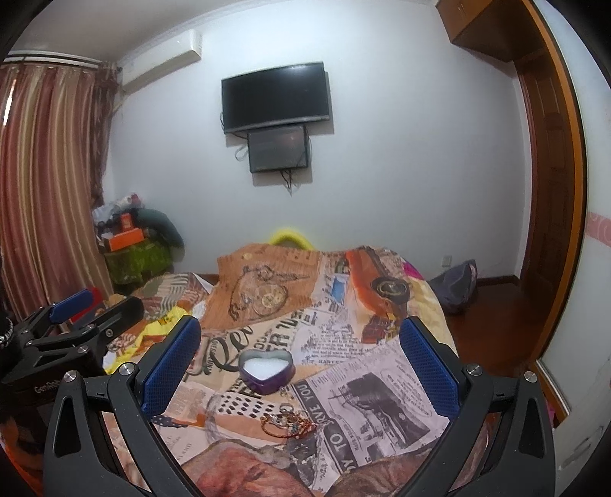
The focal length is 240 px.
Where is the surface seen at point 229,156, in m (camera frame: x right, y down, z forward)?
(-0.497, -0.698, 1.561)

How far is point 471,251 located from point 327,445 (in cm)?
190.3

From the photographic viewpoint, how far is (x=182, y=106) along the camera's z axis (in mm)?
1462

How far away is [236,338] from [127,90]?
248.6 cm

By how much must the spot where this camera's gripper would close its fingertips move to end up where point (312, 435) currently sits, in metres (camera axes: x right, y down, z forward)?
(0.017, 0.199, 0.107)

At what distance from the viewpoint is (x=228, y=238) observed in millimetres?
1767

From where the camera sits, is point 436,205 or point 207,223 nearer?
point 436,205

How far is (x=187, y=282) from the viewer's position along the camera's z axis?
3.860 ft

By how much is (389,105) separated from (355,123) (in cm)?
28.7

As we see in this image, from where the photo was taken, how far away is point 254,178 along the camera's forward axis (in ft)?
5.232

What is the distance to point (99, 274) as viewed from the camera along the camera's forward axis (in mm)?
1410

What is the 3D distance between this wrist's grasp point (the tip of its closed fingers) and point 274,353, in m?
0.338

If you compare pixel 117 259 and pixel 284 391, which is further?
pixel 117 259

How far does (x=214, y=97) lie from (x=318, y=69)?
0.800 meters

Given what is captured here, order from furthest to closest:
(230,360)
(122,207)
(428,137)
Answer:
(122,207)
(428,137)
(230,360)

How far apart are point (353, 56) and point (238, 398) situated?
1896mm

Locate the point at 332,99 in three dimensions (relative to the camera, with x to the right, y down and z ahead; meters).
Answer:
(0.233, -1.031, 1.340)

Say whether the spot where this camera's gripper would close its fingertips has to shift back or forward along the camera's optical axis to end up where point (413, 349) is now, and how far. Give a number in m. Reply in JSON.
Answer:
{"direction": "back", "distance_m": 0.030}

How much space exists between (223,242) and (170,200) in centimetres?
59.5

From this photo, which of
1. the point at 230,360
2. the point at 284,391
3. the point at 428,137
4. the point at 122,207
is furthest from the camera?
the point at 122,207

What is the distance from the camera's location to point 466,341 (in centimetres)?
110.3

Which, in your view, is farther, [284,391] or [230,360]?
[230,360]

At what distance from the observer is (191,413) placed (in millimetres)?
280

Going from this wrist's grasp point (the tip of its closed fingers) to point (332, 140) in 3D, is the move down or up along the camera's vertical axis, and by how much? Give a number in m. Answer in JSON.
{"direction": "up", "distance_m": 0.782}

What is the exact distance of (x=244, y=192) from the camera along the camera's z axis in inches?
64.36

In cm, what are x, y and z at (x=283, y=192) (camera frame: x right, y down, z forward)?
(-10.2, -41.9, 160.0)

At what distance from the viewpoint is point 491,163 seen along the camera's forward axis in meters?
1.265
